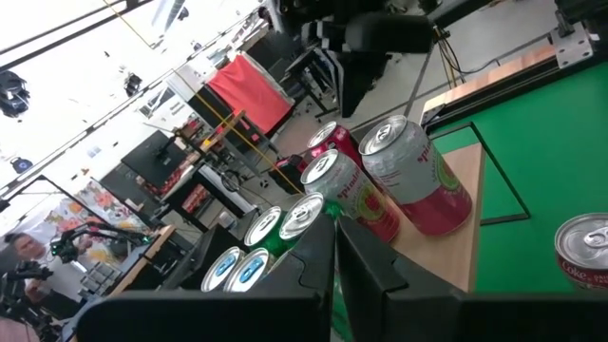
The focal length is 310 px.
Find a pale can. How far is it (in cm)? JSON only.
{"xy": [406, 165], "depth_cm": 27.4}
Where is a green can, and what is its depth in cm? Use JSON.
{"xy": [311, 205], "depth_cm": 28.5}
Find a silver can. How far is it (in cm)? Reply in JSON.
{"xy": [222, 267], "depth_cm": 29.8}
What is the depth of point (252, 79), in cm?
502.3
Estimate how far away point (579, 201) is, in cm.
39.5
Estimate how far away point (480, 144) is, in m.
0.378
